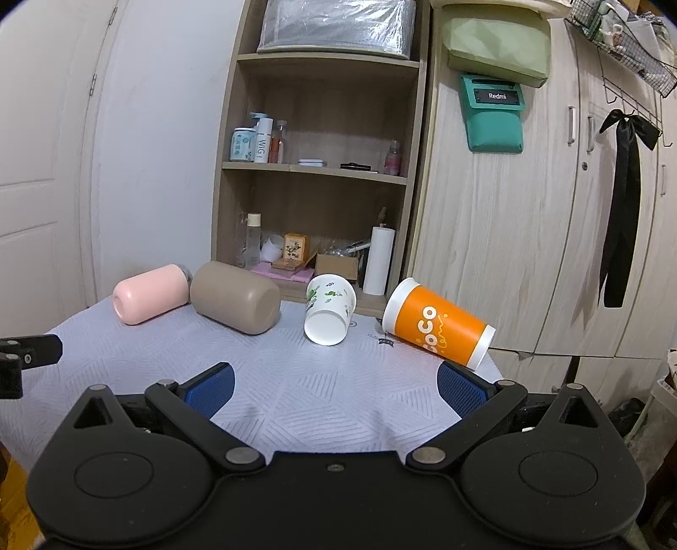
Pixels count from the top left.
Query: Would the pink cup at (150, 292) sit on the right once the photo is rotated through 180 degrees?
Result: yes
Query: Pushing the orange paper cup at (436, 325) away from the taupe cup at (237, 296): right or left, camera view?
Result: right
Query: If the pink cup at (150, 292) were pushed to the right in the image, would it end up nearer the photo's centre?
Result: yes
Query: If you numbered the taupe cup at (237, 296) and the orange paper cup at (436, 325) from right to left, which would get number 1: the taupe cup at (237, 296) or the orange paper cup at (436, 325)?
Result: the orange paper cup
